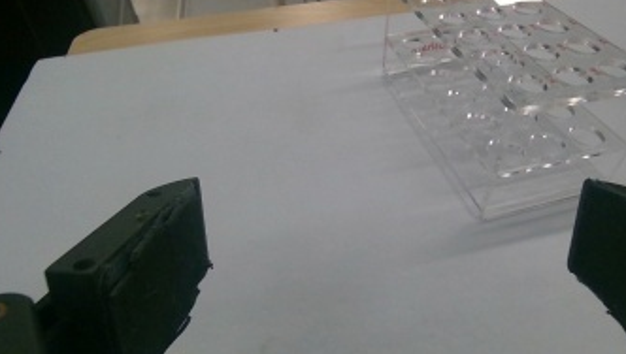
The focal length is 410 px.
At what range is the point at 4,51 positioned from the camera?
110.1 centimetres

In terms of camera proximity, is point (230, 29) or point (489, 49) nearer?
point (489, 49)

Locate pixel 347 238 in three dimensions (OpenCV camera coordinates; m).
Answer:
(0.018, 0.031, 0.207)

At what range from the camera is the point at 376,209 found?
220 millimetres

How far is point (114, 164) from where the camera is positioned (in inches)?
10.23

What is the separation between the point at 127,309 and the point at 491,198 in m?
0.192

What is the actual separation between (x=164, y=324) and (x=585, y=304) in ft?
0.589

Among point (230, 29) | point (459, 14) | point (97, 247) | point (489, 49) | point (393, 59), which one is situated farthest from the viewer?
point (230, 29)

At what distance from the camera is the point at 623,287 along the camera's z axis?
2.99 inches

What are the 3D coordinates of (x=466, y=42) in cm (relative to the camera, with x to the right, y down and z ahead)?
(7.9, -6.9, 20.6)

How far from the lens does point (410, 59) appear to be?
10.67 inches

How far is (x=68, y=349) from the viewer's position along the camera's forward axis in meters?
0.064

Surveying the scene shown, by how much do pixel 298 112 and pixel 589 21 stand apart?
0.982ft

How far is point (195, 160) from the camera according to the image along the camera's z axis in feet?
0.848

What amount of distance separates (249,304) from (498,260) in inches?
4.71

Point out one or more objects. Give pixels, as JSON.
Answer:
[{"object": "empty clear plastic rack", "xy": [521, 85]}]

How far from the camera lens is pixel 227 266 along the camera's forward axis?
200mm

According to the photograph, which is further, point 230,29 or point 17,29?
point 17,29
